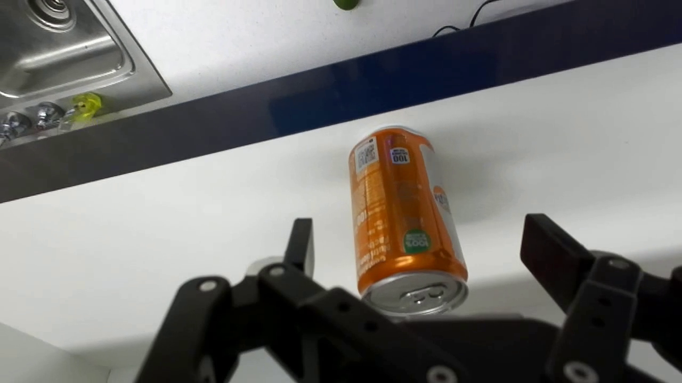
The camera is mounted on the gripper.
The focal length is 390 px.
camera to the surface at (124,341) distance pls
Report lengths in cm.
Approximately 46.2 centimeters.
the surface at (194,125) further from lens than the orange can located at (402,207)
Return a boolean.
True
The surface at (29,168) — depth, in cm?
Around 30.4 centimeters.
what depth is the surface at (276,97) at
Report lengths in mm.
Estimated at 285 millimeters.
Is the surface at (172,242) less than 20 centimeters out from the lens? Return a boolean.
False
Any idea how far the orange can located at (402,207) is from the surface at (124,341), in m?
About 0.424 meters, straight-line.
